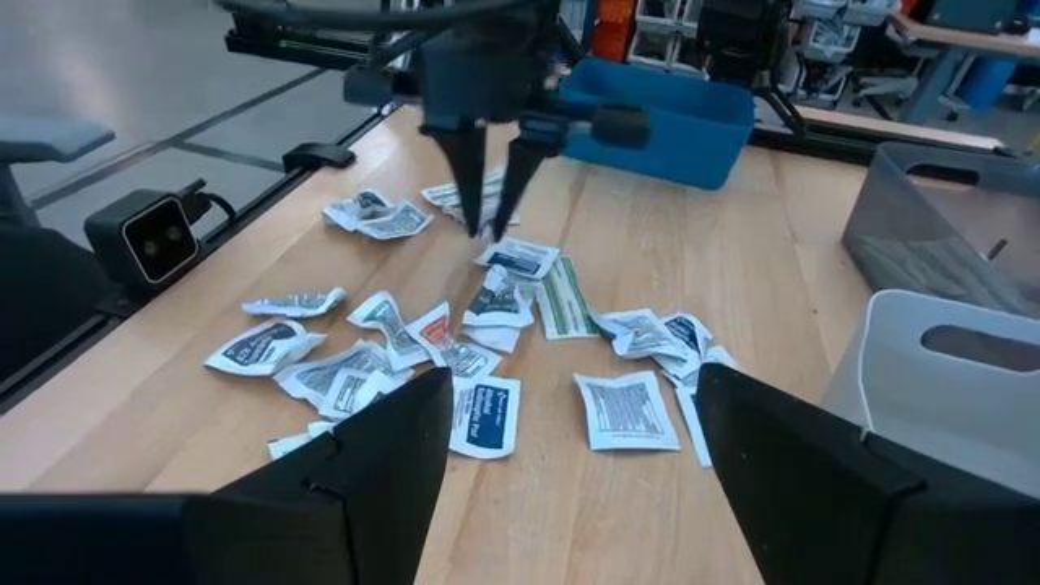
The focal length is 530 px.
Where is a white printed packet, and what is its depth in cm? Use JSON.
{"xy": [304, 306], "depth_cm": 32.2}
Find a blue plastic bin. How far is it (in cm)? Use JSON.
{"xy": [720, 106], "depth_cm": 56.6}
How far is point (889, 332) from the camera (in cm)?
26.8
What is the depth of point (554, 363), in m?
0.314
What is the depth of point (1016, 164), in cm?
41.4
